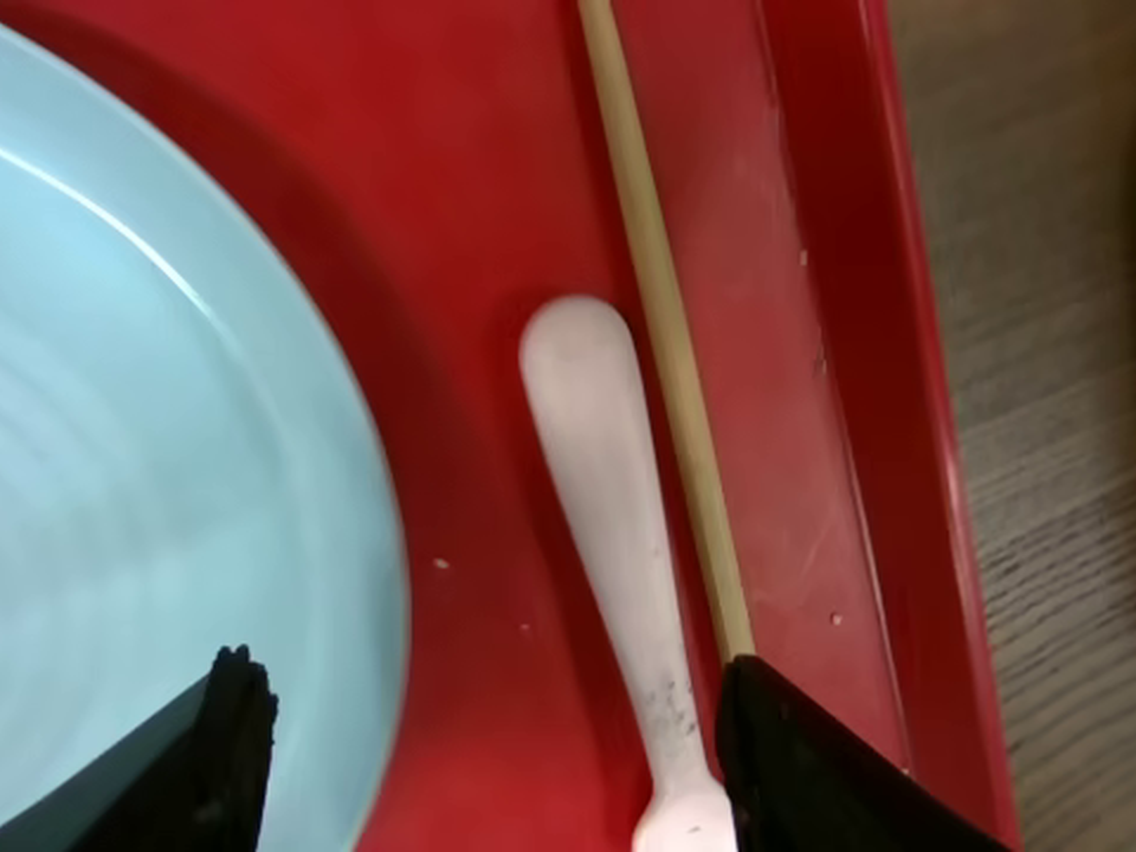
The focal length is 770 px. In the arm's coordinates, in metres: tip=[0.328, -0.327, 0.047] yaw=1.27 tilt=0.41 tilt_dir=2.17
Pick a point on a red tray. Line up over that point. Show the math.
Red tray: pixel (386, 119)
Going straight down, the gripper lands at: (417, 568)
Gap right in the picture ≈ -0.006 m
Gap up in the picture ≈ 0.080 m
Picture right, in the arm's axes = (cos(yaw), sin(yaw)) = (cos(1.27), sin(1.27)) = (0.296, 0.955)
Picture up, in the arm's axes = (-sin(yaw), cos(yaw)) = (-0.955, 0.296)
Move = gap right × picture right + gap up × picture up = -0.006 × (0.296, 0.955) + 0.080 × (-0.955, 0.296) = (-0.078, 0.018) m
Goal = tip + move = (0.328, -0.327) + (-0.078, 0.018) = (0.250, -0.309) m
Distance to move = √((-0.078)² + 0.018²) = 0.080 m
Lined up before moving (within 0.02 m)? 0.080 ≥ 0.02, so no
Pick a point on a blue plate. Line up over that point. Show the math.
Blue plate: pixel (65, 498)
Going straight down, the gripper lands at: (417, 568)
Gap right in the picture ≈ -0.058 m
Gap up in the picture ≈ 0.016 m
Picture right, in the arm's axes = (cos(yaw), sin(yaw)) = (cos(1.27), sin(1.27)) = (0.296, 0.955)
Picture up, in the arm's axes = (-sin(yaw), cos(yaw)) = (-0.955, 0.296)
Move = gap right × picture right + gap up × picture up = -0.058 × (0.296, 0.955) + 0.016 × (-0.955, 0.296) = (-0.032, -0.051) m
Goal = tip + move = (0.328, -0.327) + (-0.032, -0.051) = (0.296, -0.378) m
Distance to move = √((-0.032)² + (-0.051)²) = 0.060 m
Lined up before moving (within 0.02 m)? 0.060 ≥ 0.02, so no
